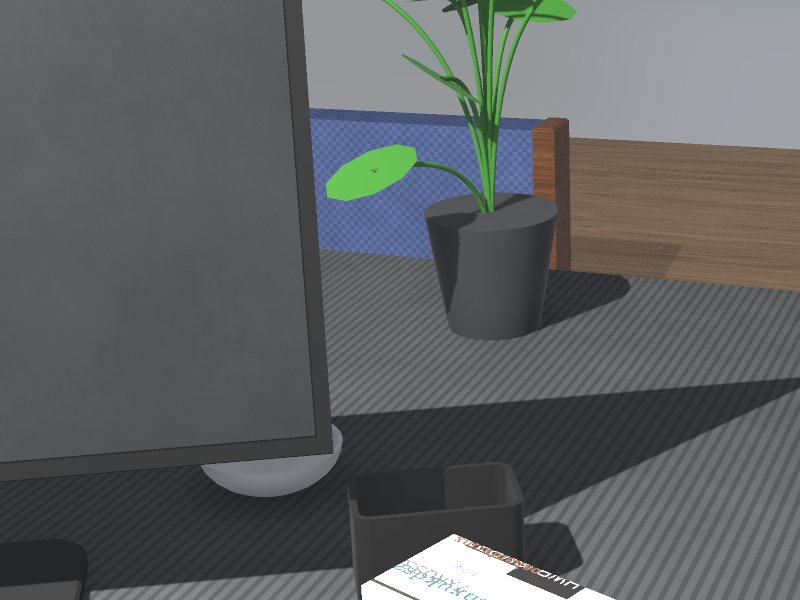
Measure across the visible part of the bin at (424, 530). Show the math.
True size ≈ 9.3 cm
Endpoints: (351, 537), (523, 521)
Size in pixels = √((523 − 351)² + (537 − 521)²) = 173 px
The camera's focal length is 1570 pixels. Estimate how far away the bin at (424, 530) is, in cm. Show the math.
Distance = focal length × true size / size in pixels = 1570 × 9.3 / 173 = 84.4 cm
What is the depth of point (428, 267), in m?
1.39
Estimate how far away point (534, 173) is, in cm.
231.9
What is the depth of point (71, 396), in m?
0.80
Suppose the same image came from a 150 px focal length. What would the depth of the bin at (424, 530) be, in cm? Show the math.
Distance = focal length × true size / size in pixels = 150 × 9.3 / 173 = 8.1 cm
